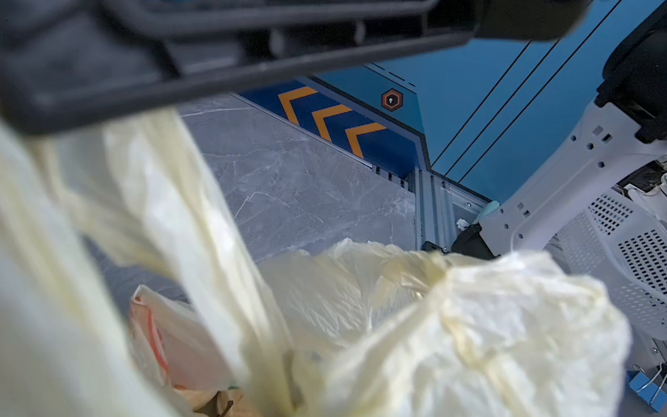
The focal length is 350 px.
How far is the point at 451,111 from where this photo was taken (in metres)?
0.719

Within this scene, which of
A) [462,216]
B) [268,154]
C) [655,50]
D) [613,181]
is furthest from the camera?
[462,216]

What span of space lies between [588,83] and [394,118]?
1.104 ft

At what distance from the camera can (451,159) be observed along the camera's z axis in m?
0.783

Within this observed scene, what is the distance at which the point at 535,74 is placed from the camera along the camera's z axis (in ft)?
2.142

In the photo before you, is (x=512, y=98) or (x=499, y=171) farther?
(x=499, y=171)

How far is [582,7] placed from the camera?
0.069 metres

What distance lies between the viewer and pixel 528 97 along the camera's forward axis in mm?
679

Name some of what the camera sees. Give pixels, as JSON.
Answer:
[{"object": "stem", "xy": [228, 407]}]

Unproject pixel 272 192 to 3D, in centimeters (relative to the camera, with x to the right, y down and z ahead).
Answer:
(-10.2, -2.6, 56.2)

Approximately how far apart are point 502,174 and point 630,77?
0.474m

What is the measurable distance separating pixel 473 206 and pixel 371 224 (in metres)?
0.298

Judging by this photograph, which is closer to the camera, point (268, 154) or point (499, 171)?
point (268, 154)

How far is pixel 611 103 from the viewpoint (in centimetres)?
34.2

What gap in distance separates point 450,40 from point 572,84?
730 millimetres

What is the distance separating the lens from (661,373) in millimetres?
686

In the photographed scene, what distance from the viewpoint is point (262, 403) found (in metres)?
0.088

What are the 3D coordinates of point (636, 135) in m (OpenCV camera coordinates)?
(0.265, -0.061, 0.332)
